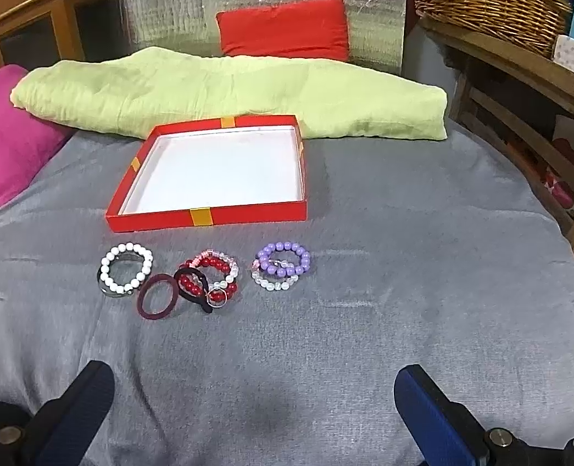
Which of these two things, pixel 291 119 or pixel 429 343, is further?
pixel 291 119

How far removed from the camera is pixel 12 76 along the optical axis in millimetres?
588

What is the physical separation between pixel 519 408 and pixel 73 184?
2.330ft

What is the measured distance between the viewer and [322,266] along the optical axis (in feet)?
1.190

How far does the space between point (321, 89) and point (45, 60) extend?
0.952m

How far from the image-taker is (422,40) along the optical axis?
998 millimetres

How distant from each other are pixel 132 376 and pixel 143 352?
2.7 centimetres

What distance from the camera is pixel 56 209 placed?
458mm

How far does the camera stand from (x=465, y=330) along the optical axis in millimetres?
302

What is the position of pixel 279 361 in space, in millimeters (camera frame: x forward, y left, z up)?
(283, 5, -113)

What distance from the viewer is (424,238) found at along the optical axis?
0.403 m

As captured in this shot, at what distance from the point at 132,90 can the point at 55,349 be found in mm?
510

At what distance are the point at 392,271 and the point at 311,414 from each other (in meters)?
0.178

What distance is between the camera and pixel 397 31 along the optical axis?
37.33 inches

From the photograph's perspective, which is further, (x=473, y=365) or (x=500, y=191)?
(x=500, y=191)

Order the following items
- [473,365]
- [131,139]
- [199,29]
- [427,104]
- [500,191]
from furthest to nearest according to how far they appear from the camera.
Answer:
[199,29] → [131,139] → [427,104] → [500,191] → [473,365]

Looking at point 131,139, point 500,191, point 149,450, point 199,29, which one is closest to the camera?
point 149,450

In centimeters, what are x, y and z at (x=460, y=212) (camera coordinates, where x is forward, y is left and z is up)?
(44.9, -25.4, 3.5)

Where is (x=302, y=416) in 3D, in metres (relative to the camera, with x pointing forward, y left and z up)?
(0.251, -0.016, -0.152)

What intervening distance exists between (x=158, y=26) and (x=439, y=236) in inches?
44.74

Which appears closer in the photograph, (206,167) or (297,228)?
(297,228)

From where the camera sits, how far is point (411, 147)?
23.49 inches

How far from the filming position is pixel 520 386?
10.16 inches
